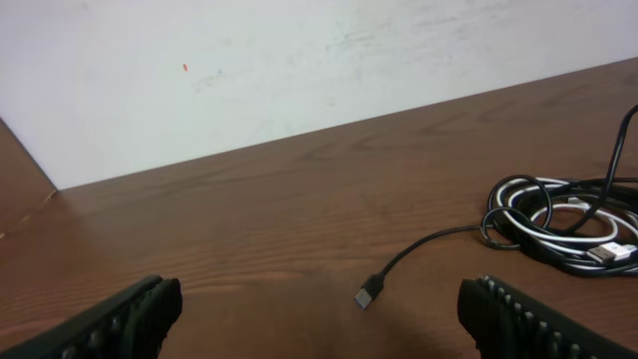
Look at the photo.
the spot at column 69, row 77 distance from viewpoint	542mm
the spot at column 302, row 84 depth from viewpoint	566mm
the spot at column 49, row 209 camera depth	581mm
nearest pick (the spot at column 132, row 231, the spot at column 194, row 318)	the spot at column 194, row 318
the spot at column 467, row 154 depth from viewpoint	436mm
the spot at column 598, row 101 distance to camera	476mm
